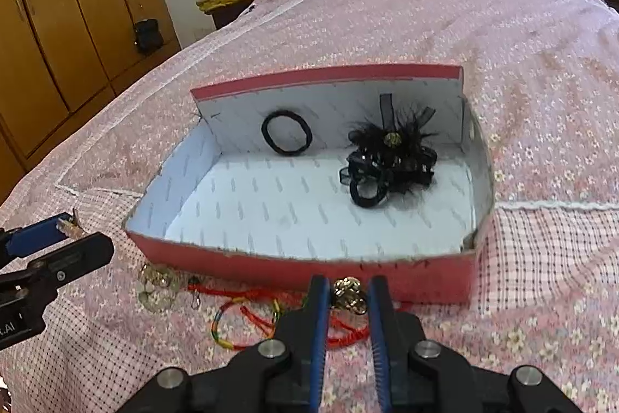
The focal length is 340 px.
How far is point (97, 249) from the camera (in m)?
0.142
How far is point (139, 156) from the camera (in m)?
0.412
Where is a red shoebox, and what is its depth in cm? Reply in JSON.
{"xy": [234, 210], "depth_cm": 29.4}
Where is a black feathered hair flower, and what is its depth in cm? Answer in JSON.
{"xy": [392, 159], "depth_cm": 25.2}
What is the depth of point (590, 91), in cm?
33.2
